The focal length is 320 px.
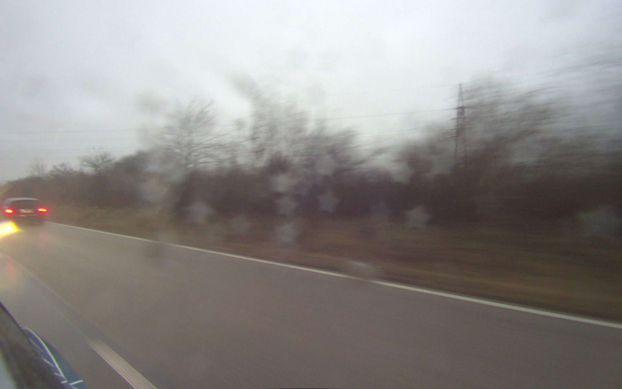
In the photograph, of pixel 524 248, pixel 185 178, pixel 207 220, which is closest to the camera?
pixel 524 248

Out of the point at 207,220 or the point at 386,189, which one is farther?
the point at 207,220

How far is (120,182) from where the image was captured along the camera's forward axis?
26795mm

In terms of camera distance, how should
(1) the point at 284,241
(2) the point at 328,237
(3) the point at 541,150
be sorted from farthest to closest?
(1) the point at 284,241, (2) the point at 328,237, (3) the point at 541,150

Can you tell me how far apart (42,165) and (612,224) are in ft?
205

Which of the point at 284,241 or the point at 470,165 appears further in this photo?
the point at 284,241

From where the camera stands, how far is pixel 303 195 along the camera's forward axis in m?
13.2

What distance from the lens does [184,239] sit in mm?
12730

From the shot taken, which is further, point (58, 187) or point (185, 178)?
point (58, 187)

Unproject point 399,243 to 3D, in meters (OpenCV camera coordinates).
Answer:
(2.58, 1.36, 8.95)

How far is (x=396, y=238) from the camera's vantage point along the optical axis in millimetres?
9155

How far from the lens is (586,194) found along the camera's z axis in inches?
285

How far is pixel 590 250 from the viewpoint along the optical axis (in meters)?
6.50

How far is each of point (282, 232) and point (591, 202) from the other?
8.70m

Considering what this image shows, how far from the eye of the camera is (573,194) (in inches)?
305

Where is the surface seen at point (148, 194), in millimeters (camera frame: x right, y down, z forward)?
(-11476, 91, 23595)

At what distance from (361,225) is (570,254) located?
5.16m

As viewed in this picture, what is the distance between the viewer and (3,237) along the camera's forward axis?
13707 mm

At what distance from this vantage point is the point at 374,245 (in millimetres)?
9142

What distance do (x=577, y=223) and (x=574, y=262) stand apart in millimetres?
1267

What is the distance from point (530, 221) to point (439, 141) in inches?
127

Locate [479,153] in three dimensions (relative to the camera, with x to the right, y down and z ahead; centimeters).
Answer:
(520, -115, 968)

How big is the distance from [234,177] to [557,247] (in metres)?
12.9
